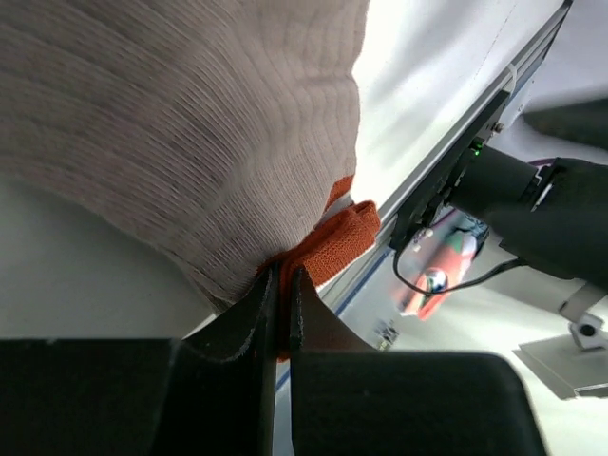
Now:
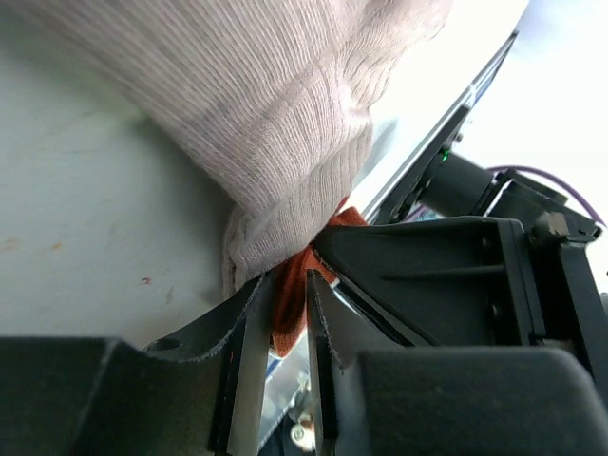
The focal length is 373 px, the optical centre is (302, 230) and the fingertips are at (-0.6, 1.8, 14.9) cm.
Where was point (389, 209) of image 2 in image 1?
[408, 214]
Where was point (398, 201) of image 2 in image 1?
[418, 205]
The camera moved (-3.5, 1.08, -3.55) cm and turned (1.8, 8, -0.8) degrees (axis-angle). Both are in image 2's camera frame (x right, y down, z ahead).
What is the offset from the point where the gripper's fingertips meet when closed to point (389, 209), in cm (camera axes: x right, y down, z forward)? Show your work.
Match in image 1: (408, 214)
Lens distortion: small
Without the rotation = (408, 214) rotated by (-1.8, -8, 0.8) degrees = (354, 227)
Shift in x = 354 - 389 = -35 px
Pixels from centre = 354 - 302 = 52 px
Depth = (focal length * move right - pixels from centre * move ahead) / shift = (373 * (-3.5) - 52 * (-3.55)) / (-35) = (-1305.5 - (-184.6)) / (-35) = -1120.9 / (-35) = 32.0 cm
Right of the camera = (x - centre x) * depth / focal length = (389 - 302) * 32.0 / 373 = 7.5 cm
Down from the camera = (y - centre y) * depth / focal length = (209 - 230) * 32.0 / 373 = -1.8 cm
Offset = (right, down, depth) - fingertips = (7.5, -1.8, 32.0) - (-0.6, 1.8, 14.9) = (8.1, -3.6, 17.1) cm
If I closed now, would that point be between the fingertips? no
